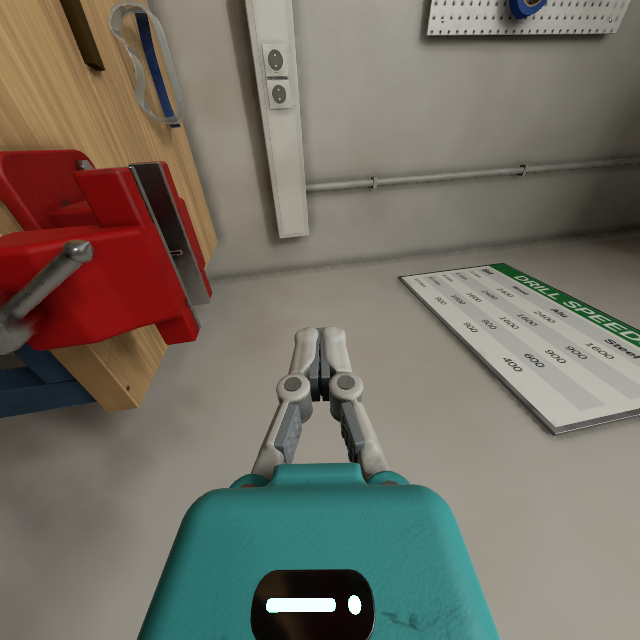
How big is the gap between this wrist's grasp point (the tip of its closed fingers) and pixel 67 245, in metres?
0.14

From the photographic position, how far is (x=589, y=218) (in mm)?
1146

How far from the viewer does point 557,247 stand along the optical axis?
108.1 centimetres

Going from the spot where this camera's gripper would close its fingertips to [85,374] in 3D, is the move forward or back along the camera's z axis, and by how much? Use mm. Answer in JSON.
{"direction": "forward", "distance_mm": 166}

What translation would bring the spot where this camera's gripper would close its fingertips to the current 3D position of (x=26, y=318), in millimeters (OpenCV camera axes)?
(-177, -17, 29)

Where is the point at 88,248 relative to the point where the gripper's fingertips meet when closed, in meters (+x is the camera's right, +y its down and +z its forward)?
(-0.123, -0.054, 0.011)

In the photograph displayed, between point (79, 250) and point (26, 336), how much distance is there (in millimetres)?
73

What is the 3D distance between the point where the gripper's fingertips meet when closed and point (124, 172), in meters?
0.17

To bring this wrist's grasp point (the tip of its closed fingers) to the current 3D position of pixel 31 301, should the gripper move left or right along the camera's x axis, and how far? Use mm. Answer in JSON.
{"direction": "left", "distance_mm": 162}

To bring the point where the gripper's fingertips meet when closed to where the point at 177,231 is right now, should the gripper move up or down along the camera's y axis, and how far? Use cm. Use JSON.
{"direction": "up", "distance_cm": 10.3}

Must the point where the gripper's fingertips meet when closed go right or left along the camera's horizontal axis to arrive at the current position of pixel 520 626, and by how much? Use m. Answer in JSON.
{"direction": "right", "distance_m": 0.214}

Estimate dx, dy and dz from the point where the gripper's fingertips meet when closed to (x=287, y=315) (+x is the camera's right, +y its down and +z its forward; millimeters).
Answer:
(-100, -30, 638)

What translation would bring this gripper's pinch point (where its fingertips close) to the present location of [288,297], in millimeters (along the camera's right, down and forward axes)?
(-109, -93, 726)

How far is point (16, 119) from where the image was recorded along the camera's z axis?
0.22 meters

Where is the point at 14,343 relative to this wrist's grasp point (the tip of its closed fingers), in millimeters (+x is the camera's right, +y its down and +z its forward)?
(-178, -2, 24)

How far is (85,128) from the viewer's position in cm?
30.7

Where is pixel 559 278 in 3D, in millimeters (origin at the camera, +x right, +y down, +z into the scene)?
(837, -145, 860)

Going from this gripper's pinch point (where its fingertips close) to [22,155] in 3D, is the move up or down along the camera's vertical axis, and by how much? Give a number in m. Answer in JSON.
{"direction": "up", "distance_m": 0.155}
